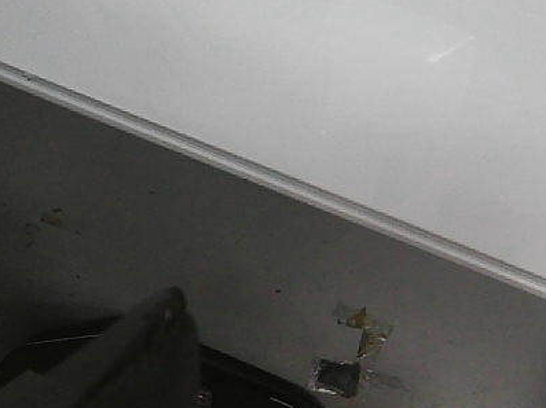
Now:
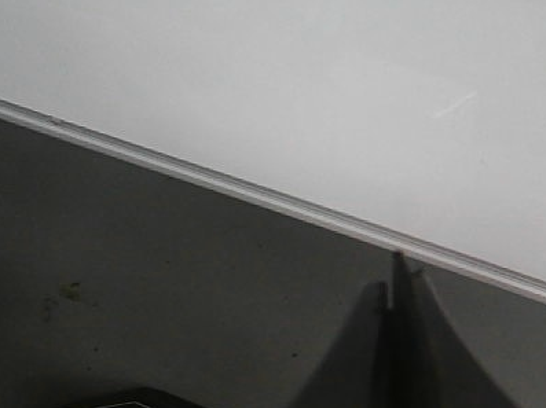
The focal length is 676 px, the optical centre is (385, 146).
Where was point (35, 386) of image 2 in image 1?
[17, 310]
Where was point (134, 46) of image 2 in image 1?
[116, 6]
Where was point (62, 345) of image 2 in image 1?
[44, 271]
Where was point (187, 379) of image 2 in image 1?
hidden
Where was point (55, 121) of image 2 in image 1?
[31, 77]
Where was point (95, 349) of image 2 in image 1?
[78, 276]
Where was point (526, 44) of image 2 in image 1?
[544, 43]
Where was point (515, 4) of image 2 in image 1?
[537, 1]
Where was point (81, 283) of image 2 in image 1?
[64, 210]
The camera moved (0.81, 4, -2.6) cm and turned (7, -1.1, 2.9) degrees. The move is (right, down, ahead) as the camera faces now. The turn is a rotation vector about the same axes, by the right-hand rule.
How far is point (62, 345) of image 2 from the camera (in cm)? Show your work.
Same point in image 1: (44, 271)
Lens distortion: small
Without the rotation = (44, 271) rotated by (-7, 1.1, -2.9) degrees = (58, 375)
Disparity in y = 375 − 345 = 30 px
Pixels from centre = 375 − 146 = 229 px
Depth = (focal length × move down − pixels from centre × move ahead) / disparity = (676 × 4 − 229 × (-2.6)) / 30 = (2704 − (-595.4)) / 30 = 3299.4 / 30 = 110.0 cm
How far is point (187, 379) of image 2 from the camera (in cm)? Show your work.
Same point in image 1: hidden, so can't triangulate
Depth ≈ 108.2 cm
